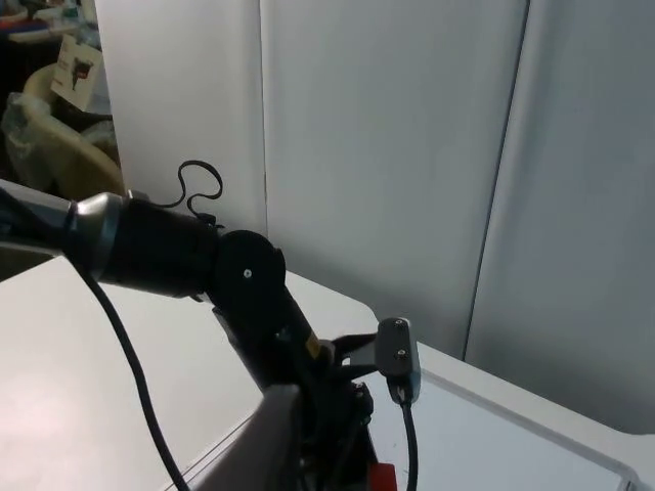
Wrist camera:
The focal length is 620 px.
Distance from camera to the point at column 470, row 194: does it exceed 60 inches? no
What is the depth value of the grey partition wall at column 409, row 153? No need to be exact. roughly 33 inches
The point at column 232, row 388 — depth? No need to be exact. roughly 31 inches
I'm trying to figure out if the point at column 331, row 96 or the point at column 397, row 429 is closer to the camera. Which? the point at column 397, row 429
Which sits in front relative to the camera, the point at column 250, row 347 or the point at column 38, row 409? the point at column 250, row 347
